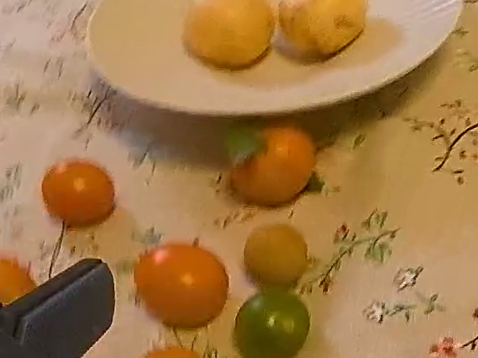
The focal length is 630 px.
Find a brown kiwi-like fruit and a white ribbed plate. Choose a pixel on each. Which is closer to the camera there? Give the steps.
Brown kiwi-like fruit: pixel (275, 255), depth ~ 23.9 cm
White ribbed plate: pixel (153, 59), depth ~ 33.2 cm
Compare the depths: 23.9 < 33.2
Answer: brown kiwi-like fruit
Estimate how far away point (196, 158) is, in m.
0.308
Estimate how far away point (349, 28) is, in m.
0.332
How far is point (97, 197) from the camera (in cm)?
27.4
